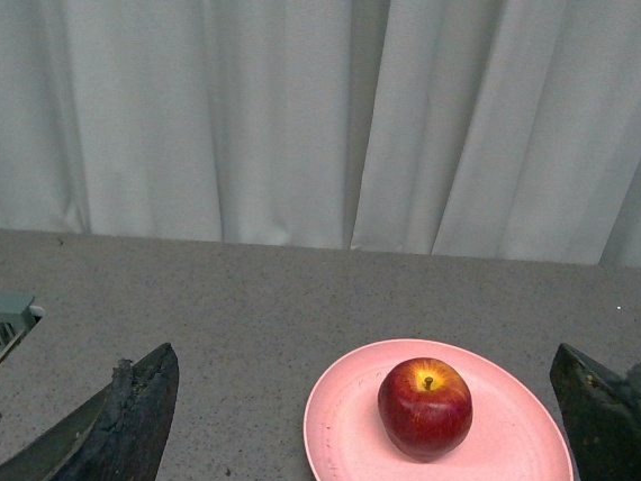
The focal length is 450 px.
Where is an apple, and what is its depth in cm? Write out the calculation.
Location: (423, 398)
Opposite edges: (402, 361), (447, 450)
Span in pixels = √((447 − 402)² + (450 − 361)²) = 100 px
True span ≈ 8.0 cm
Depth = focal length × true span / span in pixels = 450 × 8.0 / 100 = 36.0 cm
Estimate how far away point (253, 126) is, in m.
0.603
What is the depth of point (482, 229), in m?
0.671
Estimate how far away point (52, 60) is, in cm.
57.6
